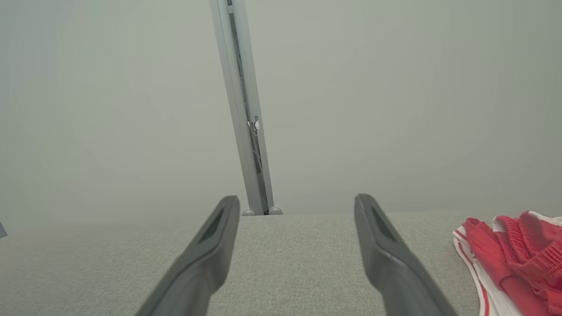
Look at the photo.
The segment joining the surface at (x=110, y=166) and the red garment @ (x=554, y=278) has a length of 38.1in.
From where the picture was taken, the surface at (x=539, y=203) is about 25.4in away.
Relative to the camera, the red garment @ (x=554, y=278) sits at a depth of 8.0in.
When the surface at (x=10, y=78) and the surface at (x=280, y=63) are compared by camera distance, the farther is the surface at (x=10, y=78).
